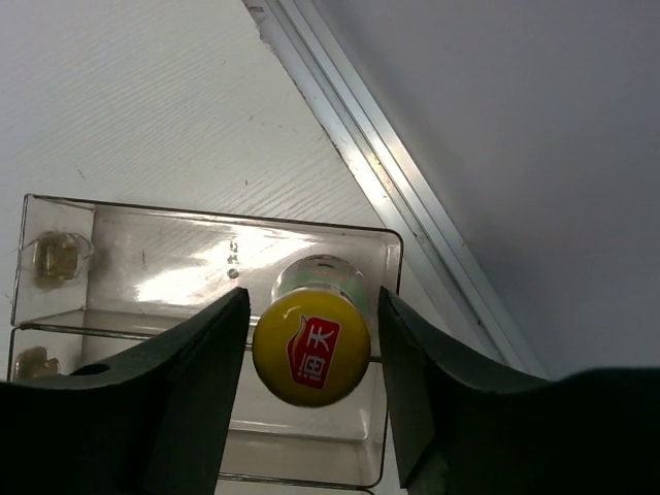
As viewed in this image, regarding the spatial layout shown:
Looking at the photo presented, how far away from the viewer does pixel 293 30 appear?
316mm

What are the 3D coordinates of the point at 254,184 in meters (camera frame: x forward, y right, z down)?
(0.303, -0.057, -0.052)

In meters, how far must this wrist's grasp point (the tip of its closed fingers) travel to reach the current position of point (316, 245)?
0.15

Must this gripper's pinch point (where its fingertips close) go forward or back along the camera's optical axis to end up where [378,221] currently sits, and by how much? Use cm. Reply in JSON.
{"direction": "forward", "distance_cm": 15.4}

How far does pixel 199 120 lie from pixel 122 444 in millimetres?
282

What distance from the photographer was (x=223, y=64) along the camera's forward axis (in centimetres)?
30.3

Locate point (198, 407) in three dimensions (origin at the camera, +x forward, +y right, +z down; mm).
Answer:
(96, -31, 37)

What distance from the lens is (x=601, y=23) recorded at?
28.8cm

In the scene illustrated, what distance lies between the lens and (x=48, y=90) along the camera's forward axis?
0.991ft

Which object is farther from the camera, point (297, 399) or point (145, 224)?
point (145, 224)

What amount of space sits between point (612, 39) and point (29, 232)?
41.4cm

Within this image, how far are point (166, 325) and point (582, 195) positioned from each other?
31.8 centimetres

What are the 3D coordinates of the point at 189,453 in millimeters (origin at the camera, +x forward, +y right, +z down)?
(90, -32, 45)

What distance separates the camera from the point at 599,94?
28.4cm

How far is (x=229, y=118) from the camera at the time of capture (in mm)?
303

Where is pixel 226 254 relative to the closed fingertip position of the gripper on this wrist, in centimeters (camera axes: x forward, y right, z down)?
(15.3, -7.1, -1.6)

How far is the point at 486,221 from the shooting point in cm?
30.5

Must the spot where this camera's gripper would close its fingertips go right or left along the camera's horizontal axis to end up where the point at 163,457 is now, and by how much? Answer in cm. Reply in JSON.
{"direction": "left", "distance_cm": 2.6}

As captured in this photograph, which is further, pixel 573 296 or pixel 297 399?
pixel 573 296

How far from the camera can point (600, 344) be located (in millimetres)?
294

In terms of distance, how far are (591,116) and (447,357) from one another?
28.3 centimetres

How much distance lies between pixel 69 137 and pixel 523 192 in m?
0.34

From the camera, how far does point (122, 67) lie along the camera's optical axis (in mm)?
302

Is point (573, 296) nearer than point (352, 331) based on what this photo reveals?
No

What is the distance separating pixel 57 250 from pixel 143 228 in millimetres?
58
